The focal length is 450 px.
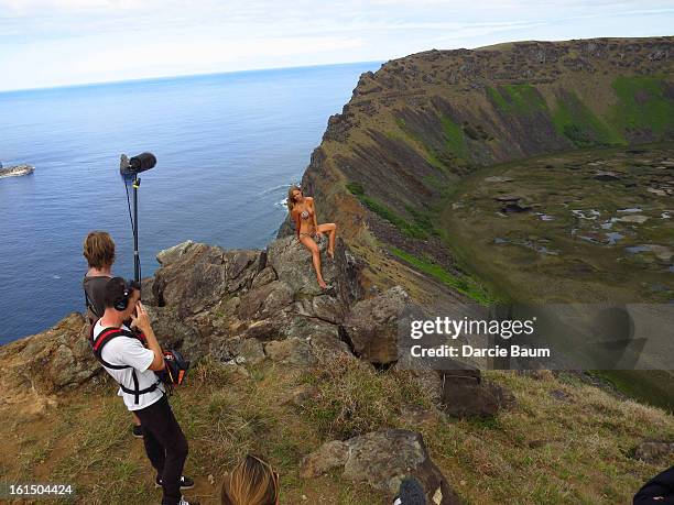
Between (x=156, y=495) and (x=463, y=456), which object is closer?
(x=156, y=495)

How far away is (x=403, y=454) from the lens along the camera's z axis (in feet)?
23.8

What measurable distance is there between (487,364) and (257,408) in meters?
19.4

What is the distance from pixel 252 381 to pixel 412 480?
6.69m

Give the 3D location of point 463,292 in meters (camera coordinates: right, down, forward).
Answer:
(12.56, 3.95, 45.22)

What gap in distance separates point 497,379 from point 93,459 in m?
14.7

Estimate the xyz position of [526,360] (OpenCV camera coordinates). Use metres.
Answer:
(14.03, 7.97, 33.53)

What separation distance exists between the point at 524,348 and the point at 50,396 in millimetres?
36795

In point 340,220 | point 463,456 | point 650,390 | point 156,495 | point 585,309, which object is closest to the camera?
point 156,495

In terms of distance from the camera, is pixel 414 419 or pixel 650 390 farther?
pixel 650 390

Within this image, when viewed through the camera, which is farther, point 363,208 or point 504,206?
point 504,206

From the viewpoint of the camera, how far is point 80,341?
10266 millimetres

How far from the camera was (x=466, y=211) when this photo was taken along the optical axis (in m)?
76.5

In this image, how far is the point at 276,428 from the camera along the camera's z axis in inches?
328

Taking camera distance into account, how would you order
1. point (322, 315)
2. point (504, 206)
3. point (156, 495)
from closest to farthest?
point (156, 495) → point (322, 315) → point (504, 206)

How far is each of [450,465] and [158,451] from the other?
522 centimetres

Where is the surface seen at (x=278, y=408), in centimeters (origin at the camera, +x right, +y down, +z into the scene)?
(-115, 304, 884)

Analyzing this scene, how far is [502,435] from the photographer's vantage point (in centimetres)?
1198

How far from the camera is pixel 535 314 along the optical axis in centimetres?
4466

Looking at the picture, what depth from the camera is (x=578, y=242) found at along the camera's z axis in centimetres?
6091

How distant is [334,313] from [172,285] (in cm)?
523

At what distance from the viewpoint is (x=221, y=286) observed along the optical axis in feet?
47.0

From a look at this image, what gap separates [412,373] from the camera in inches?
452
